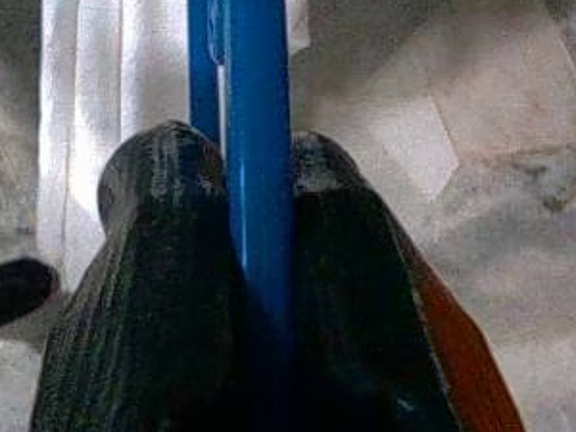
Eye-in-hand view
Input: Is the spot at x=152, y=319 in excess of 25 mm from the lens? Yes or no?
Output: yes
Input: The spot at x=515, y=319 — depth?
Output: The distance between the camera and the spot at x=515, y=319 comes out to 905 mm.
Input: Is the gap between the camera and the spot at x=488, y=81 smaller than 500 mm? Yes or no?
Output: no
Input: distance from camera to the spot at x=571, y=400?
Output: The distance from the camera to the spot at x=571, y=400 is 879 mm.
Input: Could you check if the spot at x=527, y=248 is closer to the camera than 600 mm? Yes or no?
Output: no
